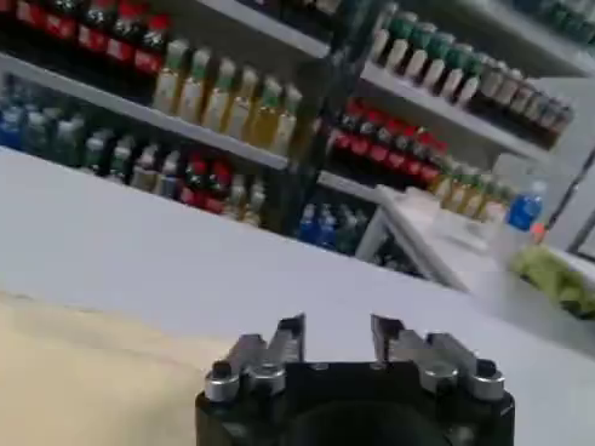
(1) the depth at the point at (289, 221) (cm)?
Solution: I'd estimate 128.7 cm.
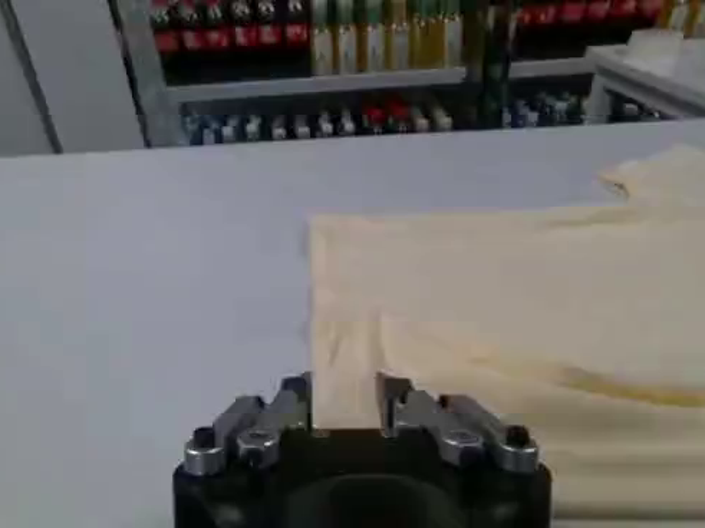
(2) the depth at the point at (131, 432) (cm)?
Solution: I'd estimate 26.8 cm.
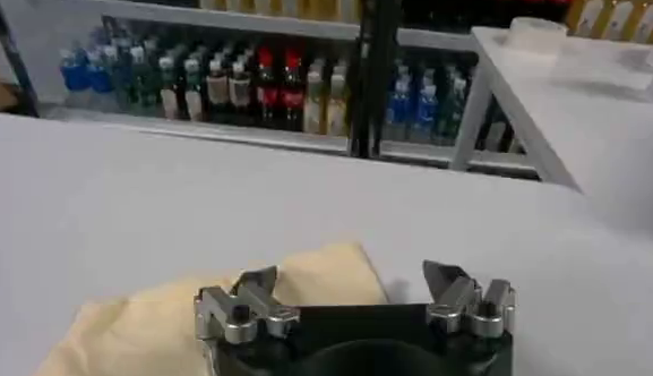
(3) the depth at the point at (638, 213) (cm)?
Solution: I'd estimate 30.3 cm.
